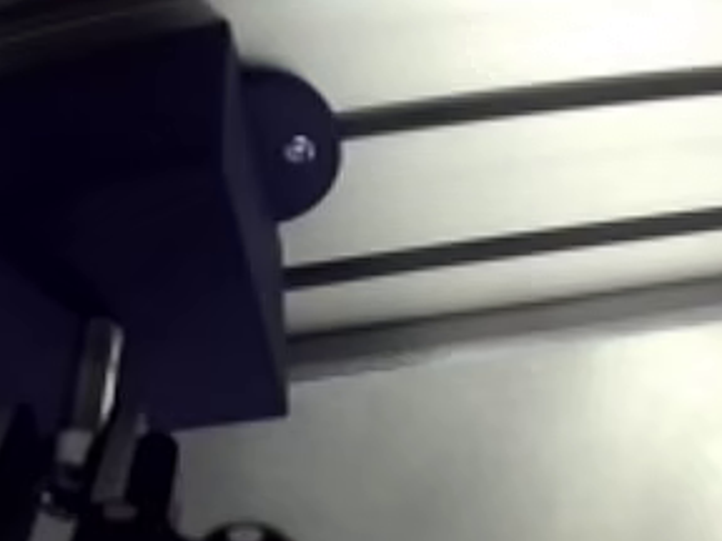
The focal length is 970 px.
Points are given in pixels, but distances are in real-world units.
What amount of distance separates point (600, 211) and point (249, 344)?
0.127m

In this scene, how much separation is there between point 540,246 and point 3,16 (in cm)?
17.3

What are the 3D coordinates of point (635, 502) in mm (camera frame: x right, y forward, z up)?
(110, 363, -90)

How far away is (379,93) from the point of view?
0.849 ft

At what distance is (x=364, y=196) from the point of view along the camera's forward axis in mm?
280

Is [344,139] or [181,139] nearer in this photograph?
[181,139]

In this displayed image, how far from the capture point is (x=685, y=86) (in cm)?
26.7

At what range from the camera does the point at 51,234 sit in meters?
0.195

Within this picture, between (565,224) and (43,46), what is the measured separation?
160 millimetres

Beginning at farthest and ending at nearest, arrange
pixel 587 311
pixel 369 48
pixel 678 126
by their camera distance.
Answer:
pixel 587 311, pixel 678 126, pixel 369 48

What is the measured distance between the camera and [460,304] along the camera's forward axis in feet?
1.008

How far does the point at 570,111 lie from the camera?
0.267 m

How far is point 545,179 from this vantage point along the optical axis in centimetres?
28.0

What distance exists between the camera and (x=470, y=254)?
0.978 feet

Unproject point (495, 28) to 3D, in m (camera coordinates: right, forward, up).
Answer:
(0.036, 0.249, 0.064)

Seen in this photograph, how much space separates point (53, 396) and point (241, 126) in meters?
0.079

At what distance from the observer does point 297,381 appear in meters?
0.306

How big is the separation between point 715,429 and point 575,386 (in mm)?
66

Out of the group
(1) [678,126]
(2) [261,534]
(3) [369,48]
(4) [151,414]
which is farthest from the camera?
(1) [678,126]

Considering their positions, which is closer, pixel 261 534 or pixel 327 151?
pixel 261 534

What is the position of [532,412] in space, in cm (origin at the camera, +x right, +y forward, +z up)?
(6.0, 32.6, -4.8)

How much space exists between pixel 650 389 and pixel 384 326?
0.321ft

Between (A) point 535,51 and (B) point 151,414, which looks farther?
(A) point 535,51
